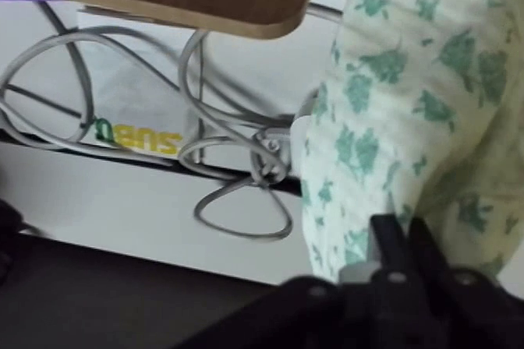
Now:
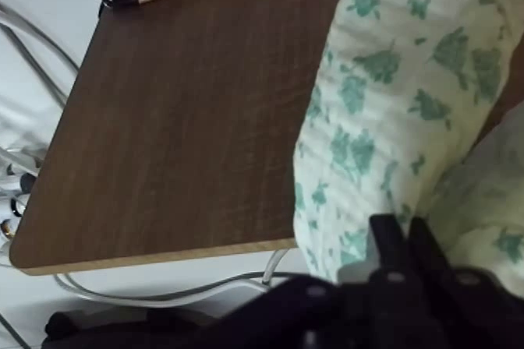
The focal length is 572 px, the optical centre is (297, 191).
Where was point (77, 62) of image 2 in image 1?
out of view
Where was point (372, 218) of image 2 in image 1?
moved
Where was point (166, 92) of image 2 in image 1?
out of view
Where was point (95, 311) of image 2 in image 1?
out of view
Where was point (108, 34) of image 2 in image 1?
out of view
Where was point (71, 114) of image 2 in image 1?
out of view
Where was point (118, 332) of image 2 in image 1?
out of view
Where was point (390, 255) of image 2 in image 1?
on the gripper
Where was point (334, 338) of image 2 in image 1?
on the gripper
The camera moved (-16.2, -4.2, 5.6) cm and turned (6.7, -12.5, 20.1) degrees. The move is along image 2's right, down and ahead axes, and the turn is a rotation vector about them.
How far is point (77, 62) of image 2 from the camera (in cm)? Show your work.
In image 1: out of view, so can't triangulate
Depth by eye ≈ 54.3 cm
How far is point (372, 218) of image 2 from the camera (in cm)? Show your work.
In image 1: it moved, so can't triangulate
Depth by eye ≈ 16.5 cm
